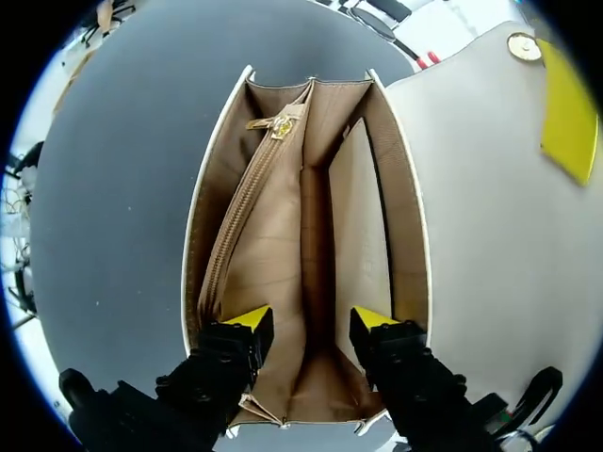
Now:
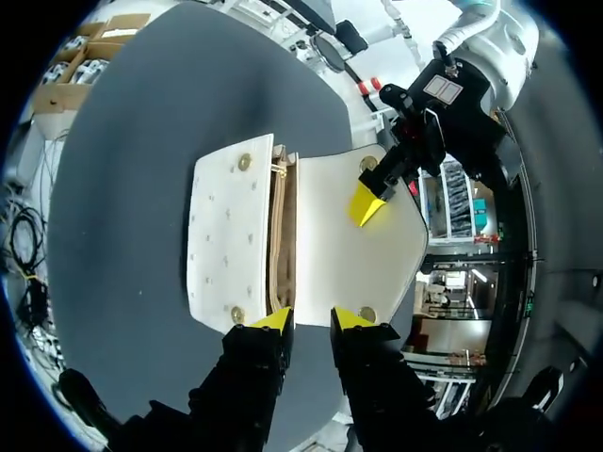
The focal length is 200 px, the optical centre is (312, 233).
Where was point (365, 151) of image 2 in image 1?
moved
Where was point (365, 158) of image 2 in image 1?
moved
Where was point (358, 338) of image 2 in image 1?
on the gripper
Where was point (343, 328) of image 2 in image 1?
on the gripper
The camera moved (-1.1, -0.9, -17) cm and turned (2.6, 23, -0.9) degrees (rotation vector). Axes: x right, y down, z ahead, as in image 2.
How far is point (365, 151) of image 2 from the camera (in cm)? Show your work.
Match in image 1: it moved, so can't triangulate
Depth ≈ 18.2 cm
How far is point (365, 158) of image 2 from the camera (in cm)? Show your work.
Match in image 1: it moved, so can't triangulate
Depth ≈ 18.3 cm
